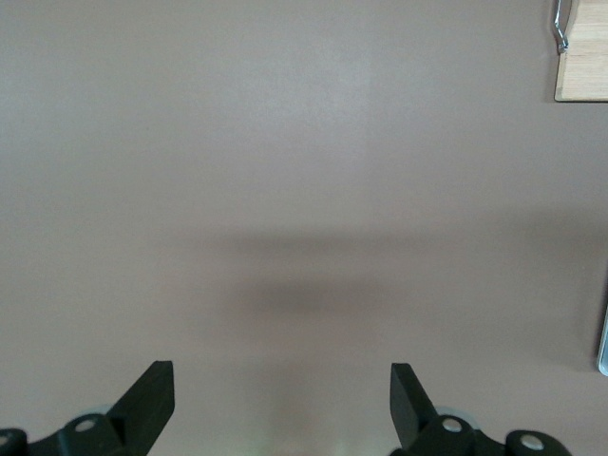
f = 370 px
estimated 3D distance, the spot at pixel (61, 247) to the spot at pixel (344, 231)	44cm
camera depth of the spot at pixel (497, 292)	56cm
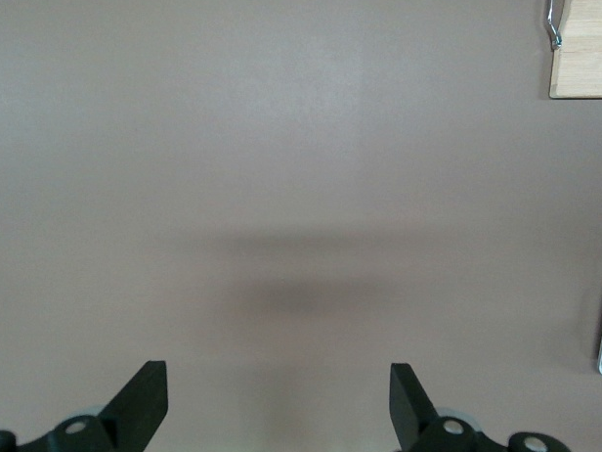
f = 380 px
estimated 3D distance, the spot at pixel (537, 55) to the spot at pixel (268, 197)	41cm
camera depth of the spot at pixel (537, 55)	50cm
